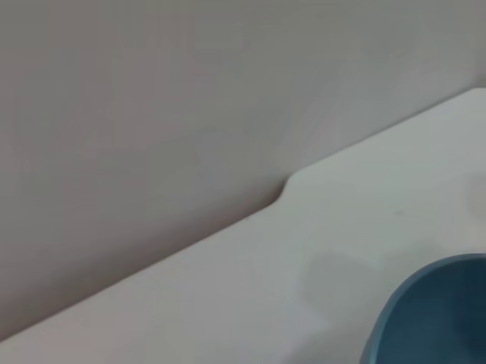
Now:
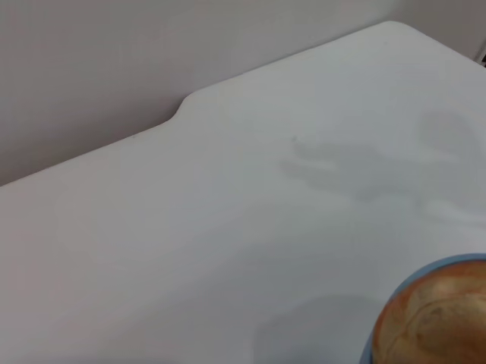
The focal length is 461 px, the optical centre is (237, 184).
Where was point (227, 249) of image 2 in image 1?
[348, 329]
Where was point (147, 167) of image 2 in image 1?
[261, 249]
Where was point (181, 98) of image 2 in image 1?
[282, 180]
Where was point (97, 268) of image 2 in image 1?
[229, 350]
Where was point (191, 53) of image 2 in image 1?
[293, 140]
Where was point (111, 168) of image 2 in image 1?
[229, 251]
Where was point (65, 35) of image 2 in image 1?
[193, 138]
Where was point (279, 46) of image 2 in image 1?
[370, 124]
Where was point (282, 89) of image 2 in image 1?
[378, 164]
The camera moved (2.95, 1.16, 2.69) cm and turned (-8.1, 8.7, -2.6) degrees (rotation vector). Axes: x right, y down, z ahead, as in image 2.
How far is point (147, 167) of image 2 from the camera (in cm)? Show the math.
Same point in image 1: (261, 249)
Lens distortion: small
With the camera's turn undone = (261, 249) rotated by (8.1, -8.7, 2.6) degrees = (189, 183)
Shift in x = 189 - 147 = 42 px
Pixels from centre = 189 - 237 = -48 px
Depth = (focal length × move right - pixels from centre × move ahead) / shift = (461 × 2.95 - (-48) × 2.69) / 42 = (1359.95 - (-129.12)) / 42 = 1489.07 / 42 = 35.5 cm
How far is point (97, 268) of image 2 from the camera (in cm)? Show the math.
Same point in image 1: (229, 350)
Lens distortion: small
With the camera's turn undone = (229, 350) rotated by (8.1, -8.7, 2.6) degrees = (154, 279)
Shift in x = 154 - 97 = 57 px
Pixels from centre = 154 - 237 = -83 px
Depth = (focal length × move right - pixels from centre × move ahead) / shift = (461 × 2.95 - (-83) × 2.69) / 57 = (1359.95 - (-223.27)) / 57 = 1583.22 / 57 = 27.8 cm
